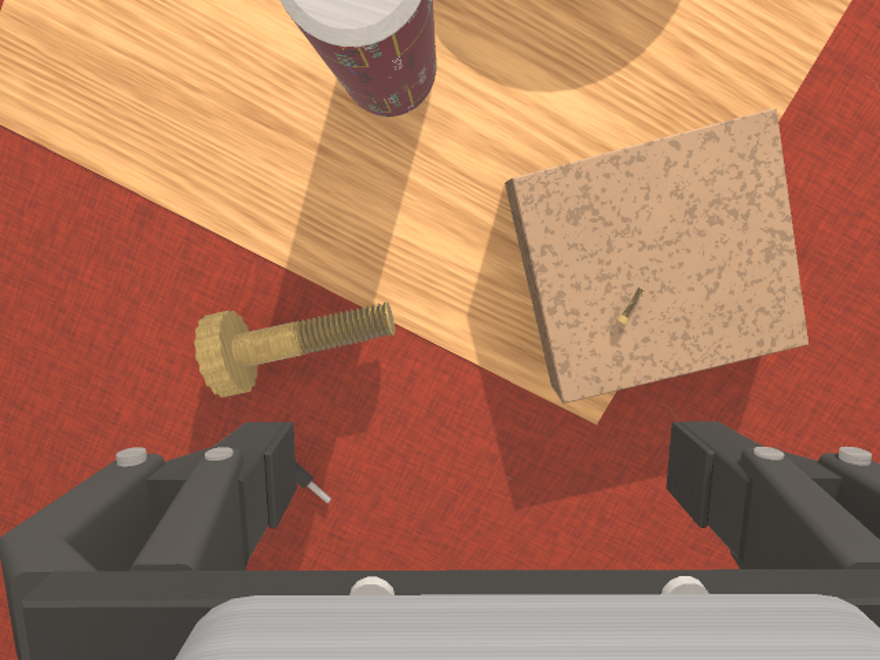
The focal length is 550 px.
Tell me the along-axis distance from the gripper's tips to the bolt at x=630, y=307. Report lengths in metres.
Around 0.174 m forward.

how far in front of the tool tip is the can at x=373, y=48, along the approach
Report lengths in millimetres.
The can at x=373, y=48 is 93 mm ahead.

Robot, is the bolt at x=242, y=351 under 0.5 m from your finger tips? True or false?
True

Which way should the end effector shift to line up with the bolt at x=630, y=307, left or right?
From what I can see, right.

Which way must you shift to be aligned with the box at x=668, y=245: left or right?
Should be right.

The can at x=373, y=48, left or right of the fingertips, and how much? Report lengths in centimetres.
Just about 3.2 cm to the left.

